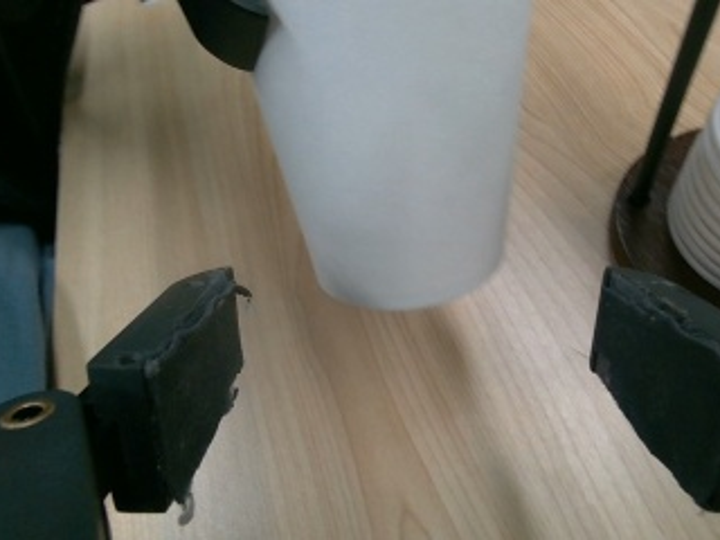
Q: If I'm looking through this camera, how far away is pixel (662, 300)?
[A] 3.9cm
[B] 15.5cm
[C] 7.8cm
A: [C] 7.8cm
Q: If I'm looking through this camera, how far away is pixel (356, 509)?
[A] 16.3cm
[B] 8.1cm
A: [A] 16.3cm
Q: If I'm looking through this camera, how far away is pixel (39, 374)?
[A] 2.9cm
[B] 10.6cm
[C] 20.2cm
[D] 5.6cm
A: [C] 20.2cm
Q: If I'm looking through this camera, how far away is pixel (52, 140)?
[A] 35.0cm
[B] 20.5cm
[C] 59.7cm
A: [A] 35.0cm
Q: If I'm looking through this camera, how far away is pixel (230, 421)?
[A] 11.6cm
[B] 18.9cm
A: [B] 18.9cm
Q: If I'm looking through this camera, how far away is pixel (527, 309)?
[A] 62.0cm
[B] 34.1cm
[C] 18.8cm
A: [C] 18.8cm
